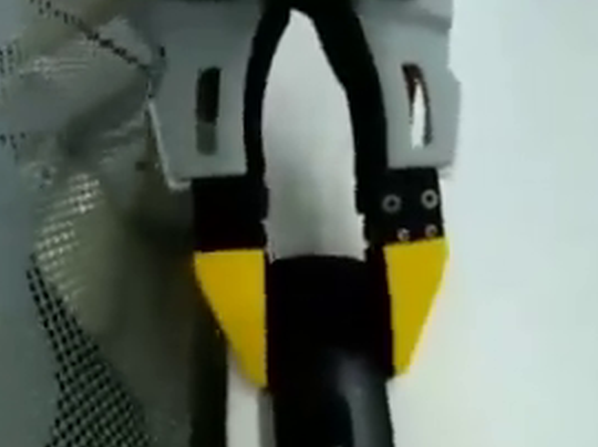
Input: What's the z-distance of point [521, 392] from the camera? (in cm) Tell me briefly.
Output: Around 15.3 centimetres.
Input: What's the z-distance of point [324, 147] from the camera? (in cm) Tell me briefly.
Output: Around 23.8 centimetres.
Input: What's the z-distance of point [373, 25] from the camera? (in cm) Tell me briefly.
Output: Around 13.3 centimetres.
Input: What's the z-distance of point [548, 419] from the camera? (in cm) Tell me briefly.
Output: Around 14.5 centimetres.
Input: What's the z-distance of point [293, 193] from the camera? (in cm) Tell me briefly.
Output: Around 21.5 centimetres.
Input: What's the z-distance of point [320, 248] from the camera? (in cm) Tell me briefly.
Output: Around 19.4 centimetres.
Input: Distance of point [198, 63] from camera < 9.8 centimetres? Write 1 for yes and 0 for no.
Output: 0
Input: How distant is point [320, 248] from point [198, 63]? (in cm) Tell me briefly.
Output: Estimated: 9.4 centimetres.
